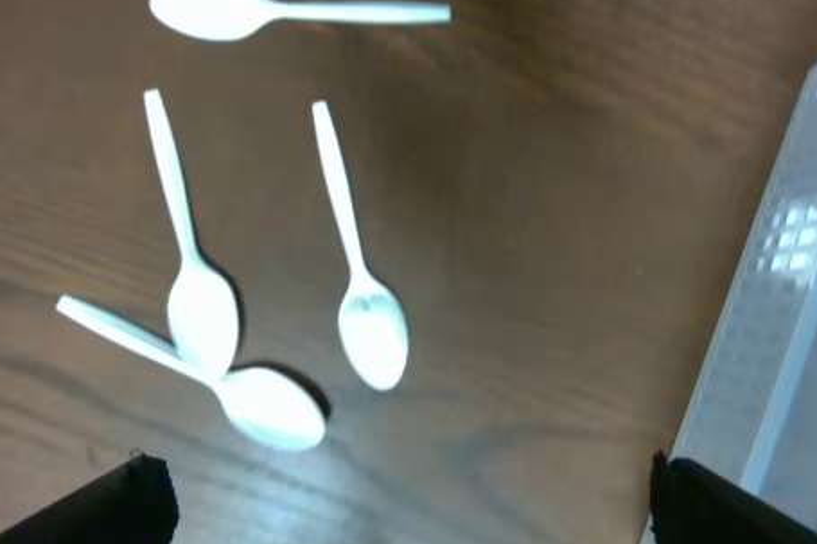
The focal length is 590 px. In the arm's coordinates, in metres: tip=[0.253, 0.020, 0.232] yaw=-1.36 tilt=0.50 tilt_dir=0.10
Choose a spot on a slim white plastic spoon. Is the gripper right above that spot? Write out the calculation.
Slim white plastic spoon: pixel (272, 410)
Going straight down, the gripper lands at: (380, 356)
Gap right in the image ~ -0.061 m
Gap up in the image ~ -0.031 m
Image right, in the arm's axes = (cos(yaw), sin(yaw)) = (cos(-1.36), sin(-1.36)) = (0.209, -0.978)
Image up, in the arm's axes = (-sin(yaw), cos(yaw)) = (0.978, 0.209)
Move = gap right * image right + gap up * image up = -0.061 * (0.209, -0.978) + (-0.031) * (0.978, 0.209) = (-0.043, 0.053) m
Goal = tip + move = (0.253, 0.020) + (-0.043, 0.053) = (0.210, 0.073) m
Distance to move = sqrt((-0.043)**2 + 0.053**2) = 0.068 m
Lined up (within 0.02 m)? 0.068 >= 0.02, so no
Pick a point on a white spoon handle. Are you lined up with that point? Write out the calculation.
White spoon handle: pixel (157, 112)
Going straight down, the gripper lands at: (380, 356)
Gap right in the image ~ -0.131 m
Gap up in the image ~ 0.139 m
Image right, in the arm's axes = (cos(yaw), sin(yaw)) = (cos(-1.36), sin(-1.36)) = (0.209, -0.978)
Image up, in the arm's axes = (-sin(yaw), cos(yaw)) = (0.978, 0.209)
Move = gap right * image right + gap up * image up = -0.131 * (0.209, -0.978) + 0.139 * (0.978, 0.209) = (0.109, 0.157) m
Goal = tip + move = (0.253, 0.020) + (0.109, 0.157) = (0.362, 0.177) m
Distance to move = sqrt(0.109**2 + 0.157**2) = 0.191 m
Lined up (within 0.02 m)? 0.191 >= 0.02, so no
